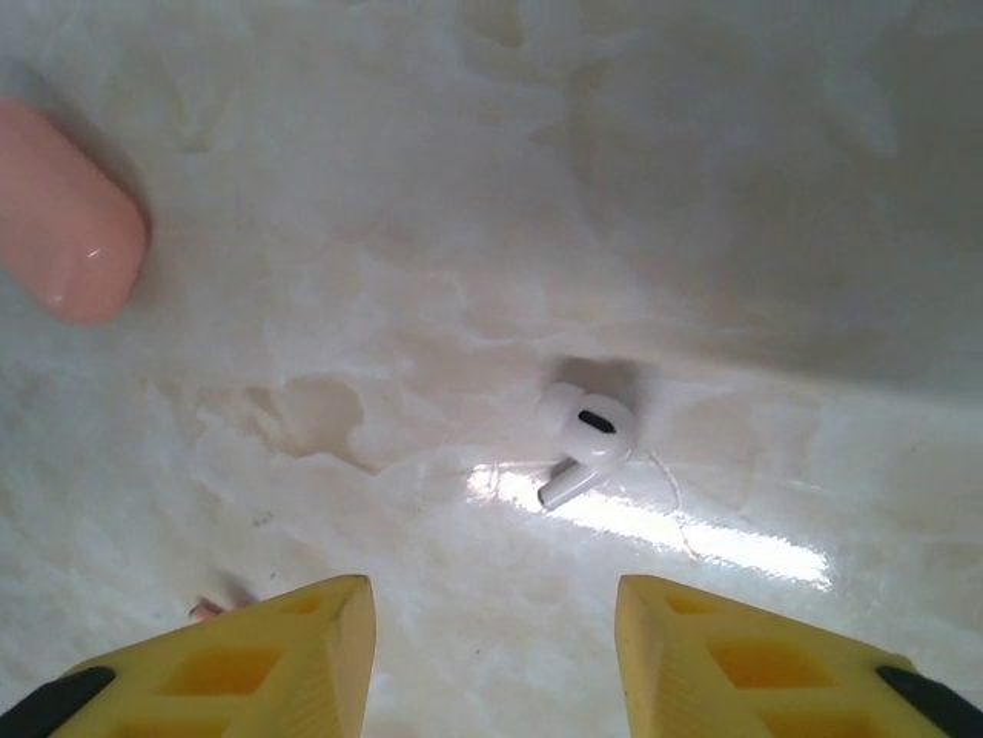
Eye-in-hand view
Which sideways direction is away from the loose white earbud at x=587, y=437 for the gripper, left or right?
left

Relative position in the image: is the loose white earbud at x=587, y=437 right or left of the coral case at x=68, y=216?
right

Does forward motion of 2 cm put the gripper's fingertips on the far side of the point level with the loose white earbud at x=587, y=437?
No.

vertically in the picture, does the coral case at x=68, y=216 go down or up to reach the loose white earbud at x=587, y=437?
down

